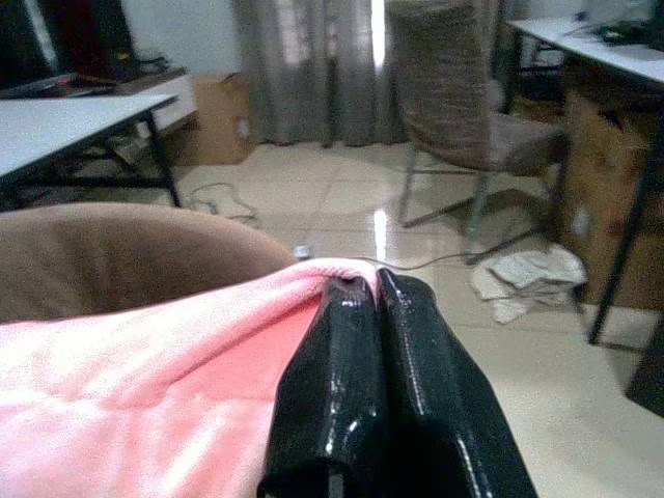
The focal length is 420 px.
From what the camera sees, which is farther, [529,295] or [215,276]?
[529,295]

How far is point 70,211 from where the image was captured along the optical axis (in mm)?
562

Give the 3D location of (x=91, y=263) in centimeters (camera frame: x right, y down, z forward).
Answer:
(-31.0, 1.4, 53.3)

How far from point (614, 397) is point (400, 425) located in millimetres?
1173

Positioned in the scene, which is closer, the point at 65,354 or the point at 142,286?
the point at 65,354

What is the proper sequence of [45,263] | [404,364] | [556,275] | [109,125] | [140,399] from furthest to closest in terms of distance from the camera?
[556,275], [109,125], [45,263], [140,399], [404,364]

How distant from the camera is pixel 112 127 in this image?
3.013ft

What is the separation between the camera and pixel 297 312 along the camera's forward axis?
0.111m

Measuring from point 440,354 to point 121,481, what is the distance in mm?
90

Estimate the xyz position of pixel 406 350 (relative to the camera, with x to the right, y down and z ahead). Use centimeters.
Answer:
(1.1, 1.5, 6.7)

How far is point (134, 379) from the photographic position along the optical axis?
0.394 feet

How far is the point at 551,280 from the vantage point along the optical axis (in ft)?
4.001

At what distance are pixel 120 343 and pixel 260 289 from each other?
2.05 inches

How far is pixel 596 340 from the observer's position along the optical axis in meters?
1.123

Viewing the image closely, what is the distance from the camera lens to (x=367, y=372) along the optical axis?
63 mm

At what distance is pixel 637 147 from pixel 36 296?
3.947 ft

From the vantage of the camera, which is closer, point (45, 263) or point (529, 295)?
point (45, 263)

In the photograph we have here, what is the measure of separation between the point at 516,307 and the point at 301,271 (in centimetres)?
128.3

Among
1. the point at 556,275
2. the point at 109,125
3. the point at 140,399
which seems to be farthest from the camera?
the point at 556,275

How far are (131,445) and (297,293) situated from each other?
0.060 m

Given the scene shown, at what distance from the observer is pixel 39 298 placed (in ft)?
1.674

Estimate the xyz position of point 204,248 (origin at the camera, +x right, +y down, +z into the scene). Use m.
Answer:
(-0.177, -0.005, 0.565)

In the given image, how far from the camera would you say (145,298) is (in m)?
0.546
